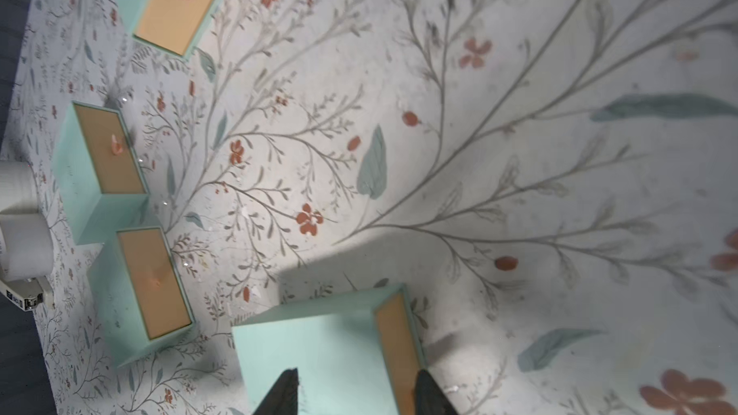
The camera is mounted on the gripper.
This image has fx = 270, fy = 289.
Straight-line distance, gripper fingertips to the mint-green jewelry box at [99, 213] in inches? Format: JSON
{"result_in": 11.3}
